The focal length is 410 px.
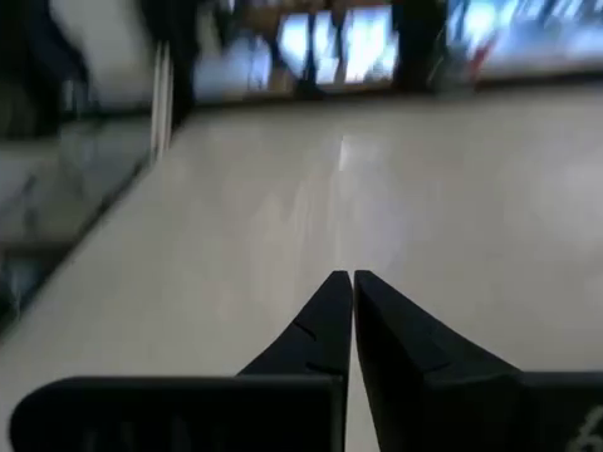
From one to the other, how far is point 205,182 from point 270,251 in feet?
0.526

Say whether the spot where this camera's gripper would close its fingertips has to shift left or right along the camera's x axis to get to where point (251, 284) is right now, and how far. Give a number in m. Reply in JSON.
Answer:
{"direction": "left", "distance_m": 0.056}

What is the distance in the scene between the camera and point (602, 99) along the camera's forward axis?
1.625ft

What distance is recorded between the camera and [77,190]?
51.3 centimetres

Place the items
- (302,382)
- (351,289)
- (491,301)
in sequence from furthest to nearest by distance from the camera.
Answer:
(491,301) → (351,289) → (302,382)

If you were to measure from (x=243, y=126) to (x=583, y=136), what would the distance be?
0.429 metres

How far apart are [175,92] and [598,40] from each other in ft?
2.082

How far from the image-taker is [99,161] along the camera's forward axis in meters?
0.571

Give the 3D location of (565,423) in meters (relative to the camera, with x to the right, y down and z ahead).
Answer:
(0.024, 0.018, 0.036)

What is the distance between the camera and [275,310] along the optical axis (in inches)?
12.14

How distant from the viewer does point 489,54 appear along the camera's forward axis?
0.579 metres

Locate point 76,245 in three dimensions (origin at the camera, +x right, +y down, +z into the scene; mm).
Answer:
(-224, 19, 418)

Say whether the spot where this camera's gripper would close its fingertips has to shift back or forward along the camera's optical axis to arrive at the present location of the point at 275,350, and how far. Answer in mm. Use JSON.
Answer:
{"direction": "back", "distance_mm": 42}

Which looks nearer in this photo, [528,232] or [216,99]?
[528,232]

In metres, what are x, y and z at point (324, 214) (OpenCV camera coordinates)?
(0.023, -0.011, 0.396)

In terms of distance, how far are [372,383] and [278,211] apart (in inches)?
12.91

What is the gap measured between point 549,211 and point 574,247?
0.157ft

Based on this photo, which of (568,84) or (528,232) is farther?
(568,84)

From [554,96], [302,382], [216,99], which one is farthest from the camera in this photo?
[216,99]

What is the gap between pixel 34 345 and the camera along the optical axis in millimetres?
319

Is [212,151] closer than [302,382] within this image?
No

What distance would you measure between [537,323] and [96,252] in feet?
1.254

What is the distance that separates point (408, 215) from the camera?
0.374 metres

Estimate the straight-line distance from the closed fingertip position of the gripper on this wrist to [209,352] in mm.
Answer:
208

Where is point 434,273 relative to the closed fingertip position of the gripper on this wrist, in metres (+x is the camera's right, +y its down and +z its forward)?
(0.087, 0.017, 0.204)

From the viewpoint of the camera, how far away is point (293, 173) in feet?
1.522

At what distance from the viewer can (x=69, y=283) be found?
1.220ft
